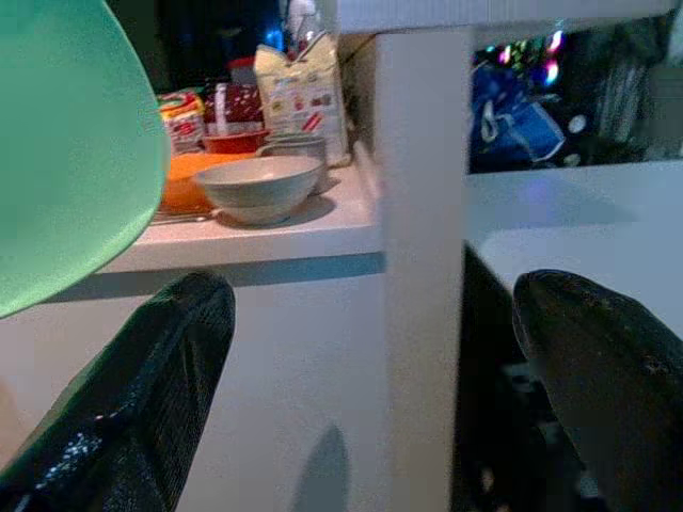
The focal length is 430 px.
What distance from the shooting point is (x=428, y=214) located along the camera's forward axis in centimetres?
51.4

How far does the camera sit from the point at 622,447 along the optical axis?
70 millimetres

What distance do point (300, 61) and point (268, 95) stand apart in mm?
104

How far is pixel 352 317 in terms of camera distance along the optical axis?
578mm

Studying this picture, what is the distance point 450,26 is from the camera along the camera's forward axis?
431 millimetres

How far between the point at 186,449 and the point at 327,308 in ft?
1.64

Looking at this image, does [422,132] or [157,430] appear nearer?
[157,430]

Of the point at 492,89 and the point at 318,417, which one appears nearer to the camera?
the point at 318,417

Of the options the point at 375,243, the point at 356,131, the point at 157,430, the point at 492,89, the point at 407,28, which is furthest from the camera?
the point at 492,89

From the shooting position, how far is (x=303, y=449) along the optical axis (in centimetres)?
68.2

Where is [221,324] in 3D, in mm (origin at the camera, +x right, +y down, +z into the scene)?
(-26, 16, 92)

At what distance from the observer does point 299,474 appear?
707 mm

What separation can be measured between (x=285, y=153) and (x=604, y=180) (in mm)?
671

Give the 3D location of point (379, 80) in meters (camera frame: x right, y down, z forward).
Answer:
(0.039, -0.178, 0.452)

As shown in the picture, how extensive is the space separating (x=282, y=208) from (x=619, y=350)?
0.47 m

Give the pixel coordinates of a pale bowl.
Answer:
(259, 188)

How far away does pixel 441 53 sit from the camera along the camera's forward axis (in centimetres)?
44.1

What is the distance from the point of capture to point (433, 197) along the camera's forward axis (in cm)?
50.5
